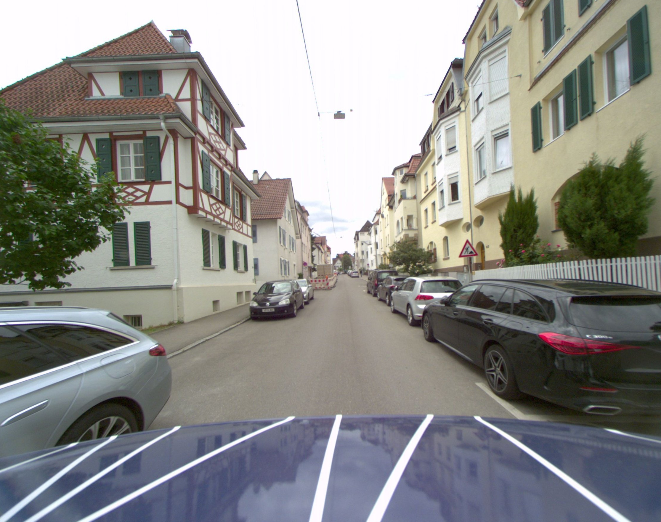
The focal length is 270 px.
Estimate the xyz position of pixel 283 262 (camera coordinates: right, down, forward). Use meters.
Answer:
(-4.56, 0.20, 26.60)

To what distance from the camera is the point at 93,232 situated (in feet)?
18.1

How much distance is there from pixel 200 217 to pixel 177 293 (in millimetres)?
3132

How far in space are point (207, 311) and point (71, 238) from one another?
6604mm

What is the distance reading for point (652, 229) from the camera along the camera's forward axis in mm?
6337

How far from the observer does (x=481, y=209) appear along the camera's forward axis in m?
13.8

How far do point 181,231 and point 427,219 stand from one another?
20416mm

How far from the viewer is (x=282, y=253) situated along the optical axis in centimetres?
2587

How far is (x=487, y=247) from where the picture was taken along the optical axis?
547 inches

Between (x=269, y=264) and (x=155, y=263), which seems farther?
(x=269, y=264)

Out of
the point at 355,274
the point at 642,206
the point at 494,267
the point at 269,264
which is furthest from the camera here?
the point at 355,274

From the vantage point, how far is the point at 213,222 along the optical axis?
11.9 meters

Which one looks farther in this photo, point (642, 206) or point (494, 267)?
point (494, 267)

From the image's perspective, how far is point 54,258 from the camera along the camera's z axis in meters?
5.79

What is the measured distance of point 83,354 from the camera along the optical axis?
211cm

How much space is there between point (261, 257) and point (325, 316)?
15.2 meters

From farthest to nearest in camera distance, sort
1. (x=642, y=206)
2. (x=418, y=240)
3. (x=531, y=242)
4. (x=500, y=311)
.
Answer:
1. (x=418, y=240)
2. (x=531, y=242)
3. (x=642, y=206)
4. (x=500, y=311)

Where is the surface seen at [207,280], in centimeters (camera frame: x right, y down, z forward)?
(-526, 88, 1168)

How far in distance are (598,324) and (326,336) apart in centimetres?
580

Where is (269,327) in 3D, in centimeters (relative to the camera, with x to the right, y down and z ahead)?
(-212, 234, 931)

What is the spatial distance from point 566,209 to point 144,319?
1337 centimetres

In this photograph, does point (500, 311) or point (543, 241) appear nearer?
point (500, 311)

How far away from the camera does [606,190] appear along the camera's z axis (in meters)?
6.38
